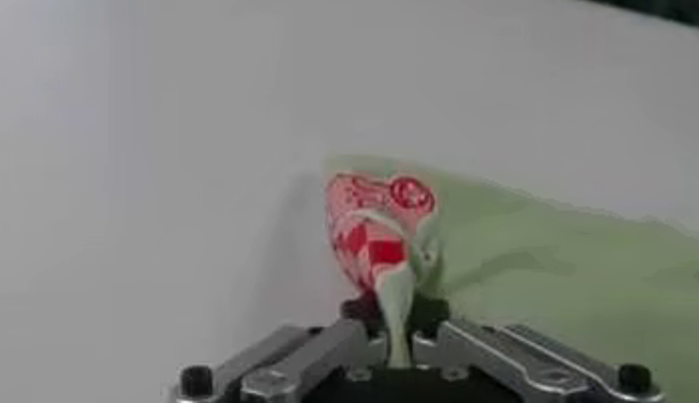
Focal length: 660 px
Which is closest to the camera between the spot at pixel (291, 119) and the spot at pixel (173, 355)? The spot at pixel (173, 355).
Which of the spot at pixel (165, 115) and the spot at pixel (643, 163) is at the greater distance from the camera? The spot at pixel (643, 163).
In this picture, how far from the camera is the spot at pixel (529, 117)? 38.9 cm.
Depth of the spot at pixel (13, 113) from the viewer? 29.0 cm.
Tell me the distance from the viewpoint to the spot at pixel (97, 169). 27.5 cm.
